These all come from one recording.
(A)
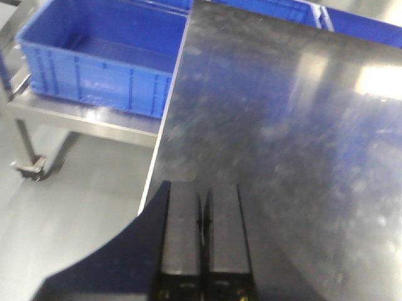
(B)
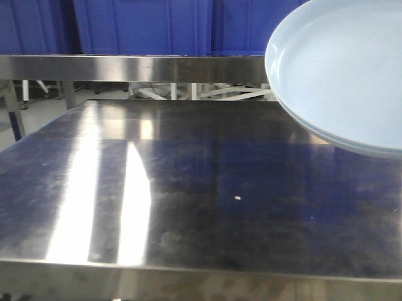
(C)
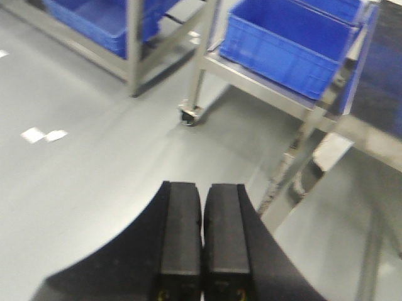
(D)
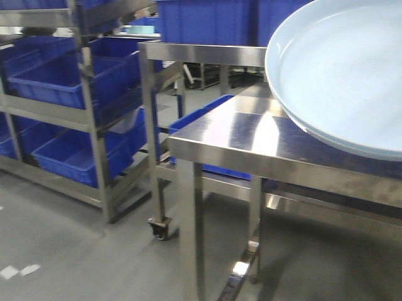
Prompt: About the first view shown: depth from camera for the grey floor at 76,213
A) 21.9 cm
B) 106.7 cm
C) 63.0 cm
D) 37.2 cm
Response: B) 106.7 cm

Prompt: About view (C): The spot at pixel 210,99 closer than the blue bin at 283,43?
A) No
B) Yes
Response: A) No

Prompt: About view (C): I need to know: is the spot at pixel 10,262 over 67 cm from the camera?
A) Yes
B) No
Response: A) Yes

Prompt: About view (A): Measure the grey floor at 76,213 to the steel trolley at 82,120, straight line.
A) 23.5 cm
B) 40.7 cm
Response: B) 40.7 cm

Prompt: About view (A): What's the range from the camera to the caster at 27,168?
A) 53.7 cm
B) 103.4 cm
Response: B) 103.4 cm

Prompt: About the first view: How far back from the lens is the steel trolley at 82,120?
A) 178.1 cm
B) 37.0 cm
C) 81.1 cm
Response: C) 81.1 cm

